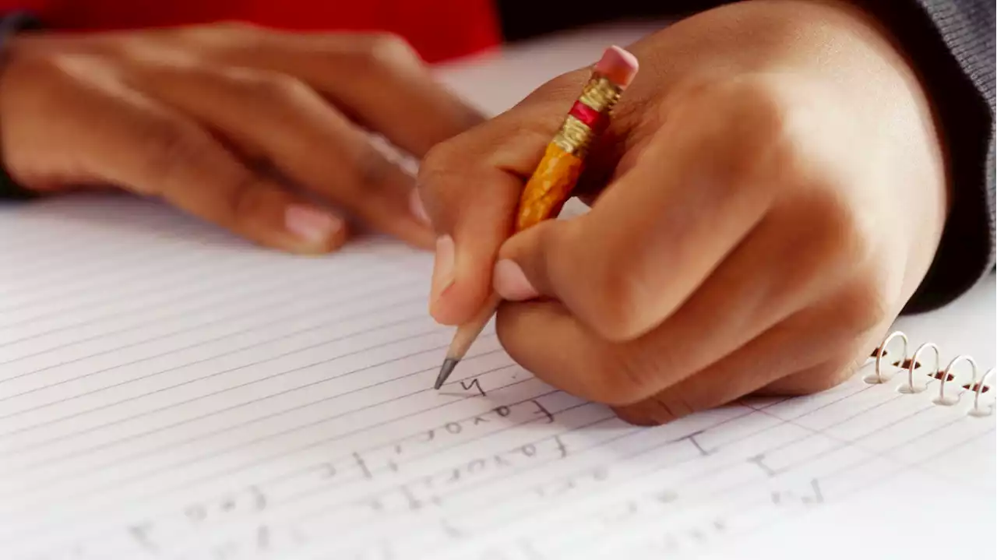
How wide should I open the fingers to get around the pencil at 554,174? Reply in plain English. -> About 0.3 inches, judging by the image.
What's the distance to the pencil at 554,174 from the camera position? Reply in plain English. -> 12.5 inches from the camera.
